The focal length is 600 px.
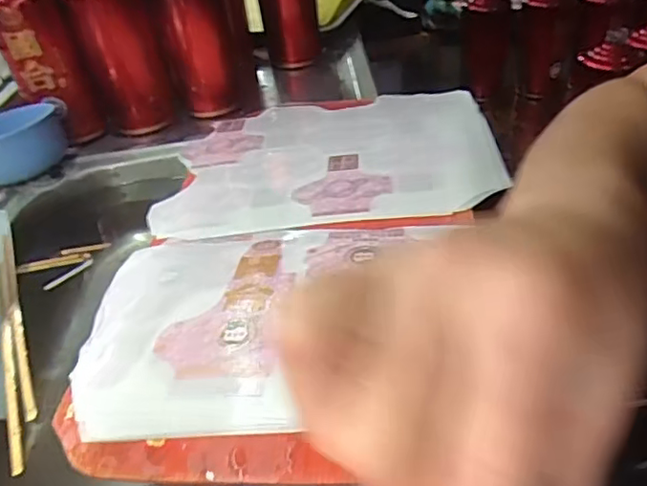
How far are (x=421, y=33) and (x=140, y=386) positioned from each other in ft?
5.447

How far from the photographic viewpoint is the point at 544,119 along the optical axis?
1.058m

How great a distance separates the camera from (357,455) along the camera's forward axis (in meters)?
0.129

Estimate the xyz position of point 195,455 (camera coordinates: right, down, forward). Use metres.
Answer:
(-0.070, 0.117, 0.331)

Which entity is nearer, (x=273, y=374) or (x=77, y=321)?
(x=273, y=374)

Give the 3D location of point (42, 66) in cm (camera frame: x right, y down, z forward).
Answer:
(-28.0, -17.6, 60.8)

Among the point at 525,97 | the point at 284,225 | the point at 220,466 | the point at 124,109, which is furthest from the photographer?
the point at 525,97

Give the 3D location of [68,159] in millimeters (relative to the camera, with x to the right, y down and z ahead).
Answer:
(-269, -88, 642)

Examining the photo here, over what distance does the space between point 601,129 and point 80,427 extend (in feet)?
1.083

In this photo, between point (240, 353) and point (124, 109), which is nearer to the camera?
point (240, 353)

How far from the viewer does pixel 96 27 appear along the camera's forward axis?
0.614 metres

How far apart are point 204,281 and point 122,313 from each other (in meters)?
0.062

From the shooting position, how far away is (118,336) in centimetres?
41.8

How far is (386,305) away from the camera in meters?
0.146

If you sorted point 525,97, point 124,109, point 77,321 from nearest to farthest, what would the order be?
1. point 77,321
2. point 124,109
3. point 525,97

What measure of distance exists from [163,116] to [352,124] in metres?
0.226

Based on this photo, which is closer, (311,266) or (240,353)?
(240,353)

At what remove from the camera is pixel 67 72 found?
2.048 ft

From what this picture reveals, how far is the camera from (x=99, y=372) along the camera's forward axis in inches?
15.46

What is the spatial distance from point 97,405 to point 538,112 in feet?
3.010

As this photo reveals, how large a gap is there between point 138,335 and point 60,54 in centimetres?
34.7

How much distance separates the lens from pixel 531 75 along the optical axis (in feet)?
3.319

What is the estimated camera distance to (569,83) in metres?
1.048
